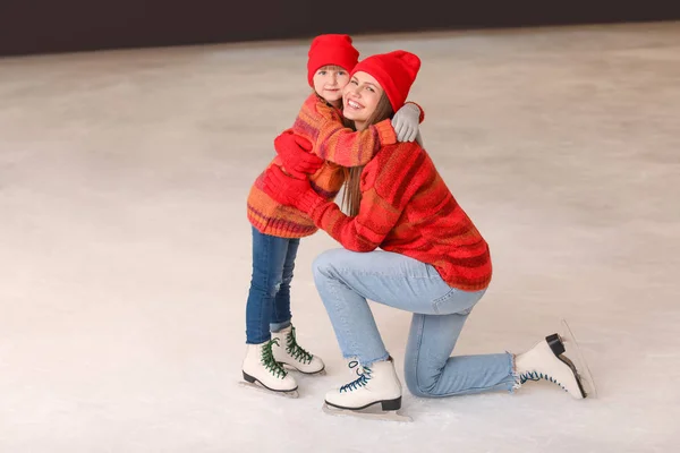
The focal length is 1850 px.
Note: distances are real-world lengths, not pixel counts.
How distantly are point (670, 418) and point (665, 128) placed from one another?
555 centimetres

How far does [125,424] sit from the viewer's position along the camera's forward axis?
4.67 meters

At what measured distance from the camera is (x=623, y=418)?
15.0ft

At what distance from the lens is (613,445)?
4.37m

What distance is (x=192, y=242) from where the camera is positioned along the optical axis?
23.1 feet

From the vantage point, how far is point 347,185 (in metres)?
4.52

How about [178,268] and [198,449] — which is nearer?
[198,449]

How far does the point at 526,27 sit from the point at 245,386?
41.9ft

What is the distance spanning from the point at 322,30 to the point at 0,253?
1045cm

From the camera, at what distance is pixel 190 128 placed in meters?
10.6

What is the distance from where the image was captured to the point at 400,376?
198 inches

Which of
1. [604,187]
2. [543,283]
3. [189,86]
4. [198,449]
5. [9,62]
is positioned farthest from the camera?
[9,62]

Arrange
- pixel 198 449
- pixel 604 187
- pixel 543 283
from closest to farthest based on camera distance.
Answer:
1. pixel 198 449
2. pixel 543 283
3. pixel 604 187

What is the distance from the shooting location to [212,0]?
16.9m

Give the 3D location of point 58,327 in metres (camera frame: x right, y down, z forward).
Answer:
(-0.87, 0.31, 5.74)

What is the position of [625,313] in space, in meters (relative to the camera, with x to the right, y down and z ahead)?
(0.88, 0.27, 5.70)

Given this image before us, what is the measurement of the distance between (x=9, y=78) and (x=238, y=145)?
15.0 ft

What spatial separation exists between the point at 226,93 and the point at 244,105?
762mm

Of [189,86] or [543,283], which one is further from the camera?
[189,86]

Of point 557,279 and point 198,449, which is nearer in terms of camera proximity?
point 198,449

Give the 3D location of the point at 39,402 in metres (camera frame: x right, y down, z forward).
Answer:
(-0.80, 0.47, 4.89)

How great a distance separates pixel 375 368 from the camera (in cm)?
454

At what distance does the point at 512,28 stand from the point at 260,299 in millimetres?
12884
